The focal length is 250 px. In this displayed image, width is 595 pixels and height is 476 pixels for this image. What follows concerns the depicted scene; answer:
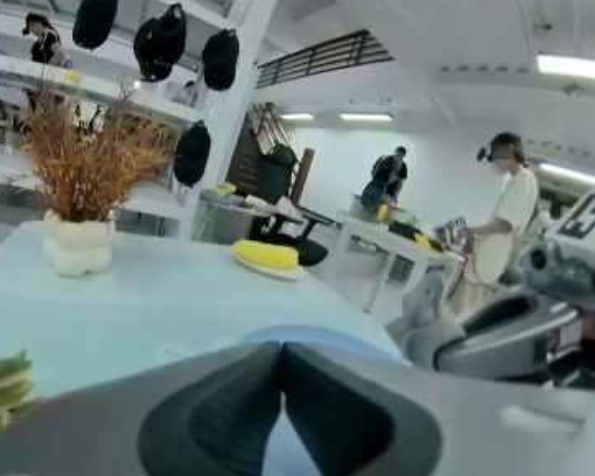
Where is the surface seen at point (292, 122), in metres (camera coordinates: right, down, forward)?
(-0.098, -2.987, 6.021)

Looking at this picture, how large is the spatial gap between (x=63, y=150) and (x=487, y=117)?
478.7 cm

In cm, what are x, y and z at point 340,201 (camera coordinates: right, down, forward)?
(88.8, -74.2, 505.6)

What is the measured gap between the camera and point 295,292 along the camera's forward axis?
0.516 m

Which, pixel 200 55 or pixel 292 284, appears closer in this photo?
pixel 292 284

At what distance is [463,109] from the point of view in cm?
328.7

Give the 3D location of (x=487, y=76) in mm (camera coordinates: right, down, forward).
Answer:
(2311, -1867, 2245)

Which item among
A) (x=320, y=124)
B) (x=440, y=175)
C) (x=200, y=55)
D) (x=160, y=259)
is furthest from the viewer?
(x=320, y=124)

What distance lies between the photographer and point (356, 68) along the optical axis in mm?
3634

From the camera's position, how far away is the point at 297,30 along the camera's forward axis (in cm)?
433.3

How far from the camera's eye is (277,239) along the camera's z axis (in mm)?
1750

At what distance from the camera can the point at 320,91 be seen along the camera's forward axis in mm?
4797

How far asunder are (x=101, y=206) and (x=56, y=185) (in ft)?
0.209

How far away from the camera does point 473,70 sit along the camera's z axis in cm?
234.3

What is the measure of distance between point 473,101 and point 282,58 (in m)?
4.435

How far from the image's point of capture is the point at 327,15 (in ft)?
11.906

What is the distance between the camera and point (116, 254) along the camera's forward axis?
0.379 meters

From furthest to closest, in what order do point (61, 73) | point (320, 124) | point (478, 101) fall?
1. point (320, 124)
2. point (478, 101)
3. point (61, 73)

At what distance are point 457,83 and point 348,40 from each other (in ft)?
8.318

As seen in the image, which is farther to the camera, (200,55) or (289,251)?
(200,55)

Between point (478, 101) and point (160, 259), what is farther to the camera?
point (478, 101)

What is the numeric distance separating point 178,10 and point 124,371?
3.729 feet

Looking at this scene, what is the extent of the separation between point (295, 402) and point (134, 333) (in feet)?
0.783
